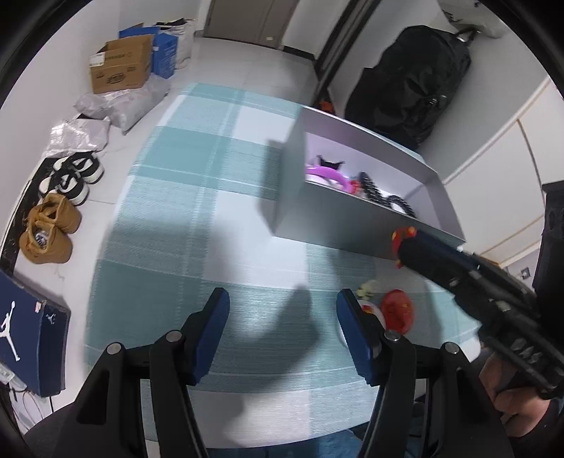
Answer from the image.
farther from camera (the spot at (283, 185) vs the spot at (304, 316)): the spot at (283, 185)
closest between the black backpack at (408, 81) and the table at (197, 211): the table
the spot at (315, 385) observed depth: 12.1 centimeters
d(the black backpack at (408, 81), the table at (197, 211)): 51.3 centimeters
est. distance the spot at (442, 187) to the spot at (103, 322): 33.1 centimeters
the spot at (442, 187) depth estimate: 19.3 centimeters
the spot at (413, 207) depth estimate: 23.7 centimeters
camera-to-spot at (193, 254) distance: 13.7 centimeters
